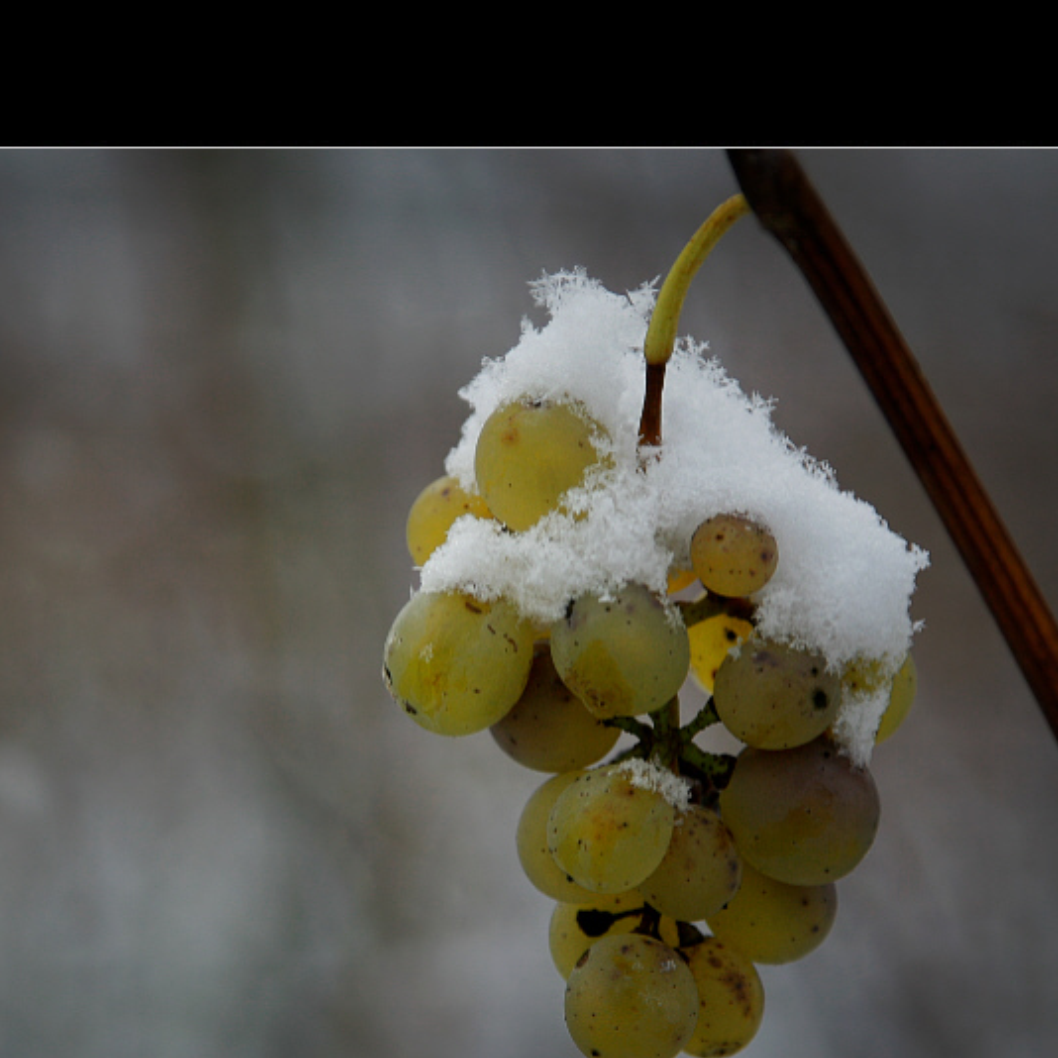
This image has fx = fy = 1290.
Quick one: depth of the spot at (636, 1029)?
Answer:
The spot at (636, 1029) sits about 12.1 centimeters away.
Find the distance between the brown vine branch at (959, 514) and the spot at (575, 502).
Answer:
3.4 centimeters or so.
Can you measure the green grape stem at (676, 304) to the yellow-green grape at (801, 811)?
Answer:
The distance is about 4.8 centimeters.
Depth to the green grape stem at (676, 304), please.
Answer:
I'd say 11.5 centimeters.
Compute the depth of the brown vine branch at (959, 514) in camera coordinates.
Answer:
Roughly 10.5 centimeters from the viewpoint.
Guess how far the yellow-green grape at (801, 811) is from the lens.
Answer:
I'd say 12.0 centimeters.
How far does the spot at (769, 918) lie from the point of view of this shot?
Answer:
Somewhere near 13.1 centimeters.
